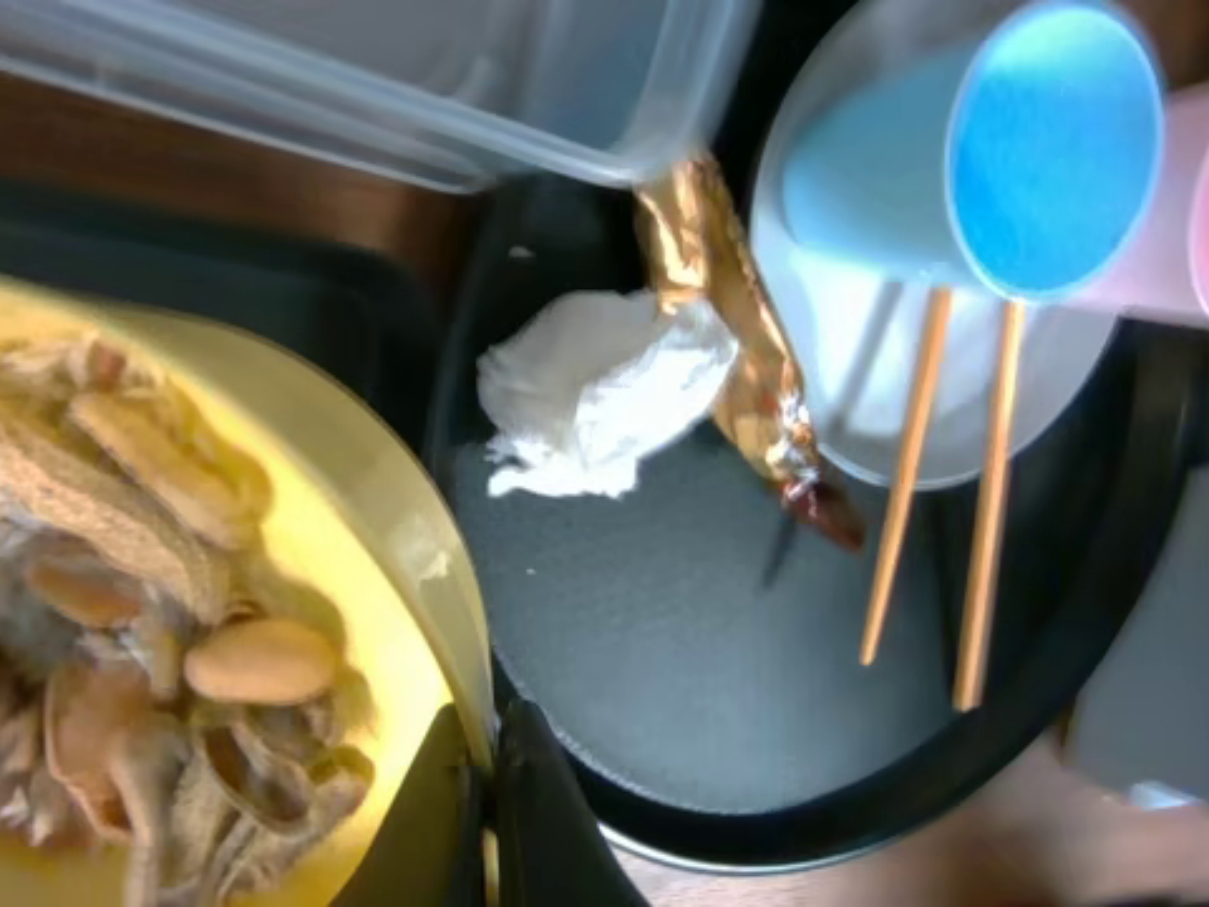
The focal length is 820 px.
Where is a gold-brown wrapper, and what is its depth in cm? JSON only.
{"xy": [688, 228], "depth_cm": 25.9}
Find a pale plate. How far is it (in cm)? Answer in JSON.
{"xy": [852, 313], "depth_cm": 31.4}
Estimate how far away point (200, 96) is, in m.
0.225
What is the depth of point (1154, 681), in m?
0.385
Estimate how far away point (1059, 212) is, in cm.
23.7
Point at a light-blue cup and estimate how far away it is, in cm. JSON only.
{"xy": [981, 162], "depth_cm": 24.6}
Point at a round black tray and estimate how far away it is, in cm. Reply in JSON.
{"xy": [766, 757], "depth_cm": 35.1}
